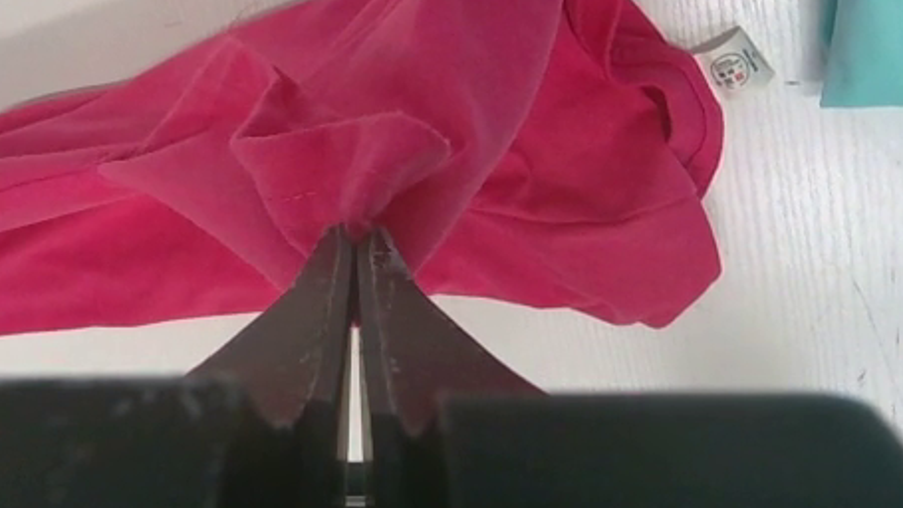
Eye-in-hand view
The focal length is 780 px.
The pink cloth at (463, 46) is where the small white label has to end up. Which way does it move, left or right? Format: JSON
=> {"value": "left"}
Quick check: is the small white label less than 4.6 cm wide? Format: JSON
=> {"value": true}
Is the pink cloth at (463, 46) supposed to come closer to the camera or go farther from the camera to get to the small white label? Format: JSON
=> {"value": "farther"}
